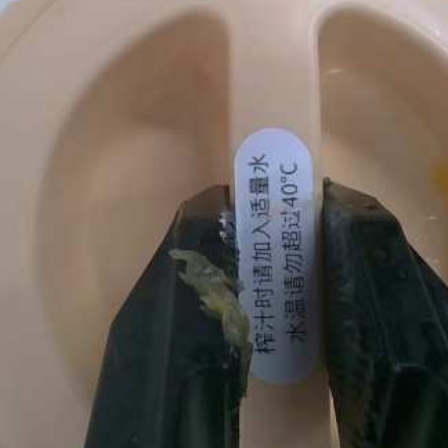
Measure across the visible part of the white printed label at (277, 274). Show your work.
Actual size ≈ 4.1 cm
Edge pixels: (271, 128), (282, 383)
Apparent size = √((282 − 271)² + (383 − 128)²) = 255 px
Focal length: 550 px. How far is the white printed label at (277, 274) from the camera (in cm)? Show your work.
Depth = focal length × actual size / apparent size = 550 × 4.1 / 255 = 8.8 cm
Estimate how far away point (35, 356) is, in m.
0.09
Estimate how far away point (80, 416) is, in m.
0.09
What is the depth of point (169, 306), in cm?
6.8
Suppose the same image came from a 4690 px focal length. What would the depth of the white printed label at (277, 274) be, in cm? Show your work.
Depth = focal length × actual size / apparent size = 4690 × 4.1 / 255 = 75.4 cm
